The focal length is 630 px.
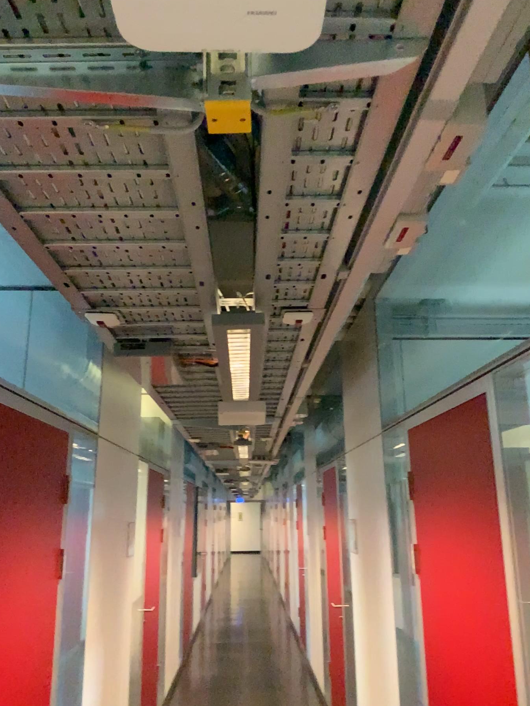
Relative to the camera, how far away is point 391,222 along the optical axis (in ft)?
4.17

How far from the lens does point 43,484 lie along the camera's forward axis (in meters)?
2.33

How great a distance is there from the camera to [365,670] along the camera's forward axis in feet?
11.9

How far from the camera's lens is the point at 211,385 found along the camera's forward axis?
9.57 feet

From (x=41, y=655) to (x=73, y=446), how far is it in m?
0.81

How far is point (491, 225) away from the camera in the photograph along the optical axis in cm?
359

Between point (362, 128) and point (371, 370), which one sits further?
point (371, 370)

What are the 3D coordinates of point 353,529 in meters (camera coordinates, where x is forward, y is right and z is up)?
(4.06, 0.57, -1.13)

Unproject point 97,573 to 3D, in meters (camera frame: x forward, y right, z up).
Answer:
(3.15, -0.83, -1.09)

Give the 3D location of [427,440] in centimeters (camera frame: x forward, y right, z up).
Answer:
(258, 67, -36)

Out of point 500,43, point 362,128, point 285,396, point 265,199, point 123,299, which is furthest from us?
point 285,396

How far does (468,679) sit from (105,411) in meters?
2.19

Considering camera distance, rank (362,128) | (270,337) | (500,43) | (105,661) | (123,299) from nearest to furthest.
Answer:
(500,43) → (362,128) → (123,299) → (270,337) → (105,661)

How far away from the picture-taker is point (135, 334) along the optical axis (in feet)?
6.71

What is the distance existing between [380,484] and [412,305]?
1.16 metres

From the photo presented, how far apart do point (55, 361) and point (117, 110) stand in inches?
105

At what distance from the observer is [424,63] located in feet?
2.74

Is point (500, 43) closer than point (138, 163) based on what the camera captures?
Yes

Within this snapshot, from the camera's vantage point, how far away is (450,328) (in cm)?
437

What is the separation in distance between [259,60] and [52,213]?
619 millimetres

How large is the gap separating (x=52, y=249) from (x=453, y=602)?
1.78m

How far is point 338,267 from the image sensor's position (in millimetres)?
1515

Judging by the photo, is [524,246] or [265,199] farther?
[524,246]
